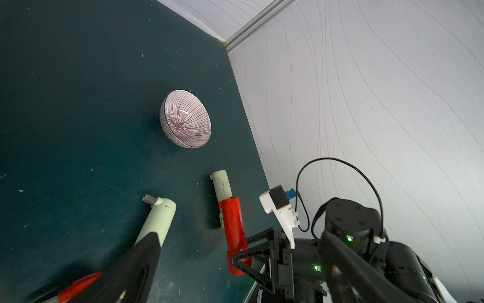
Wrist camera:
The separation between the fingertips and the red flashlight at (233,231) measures 0.239 meters.
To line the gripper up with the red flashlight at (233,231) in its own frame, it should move 0.010 meters left and 0.185 meters down.
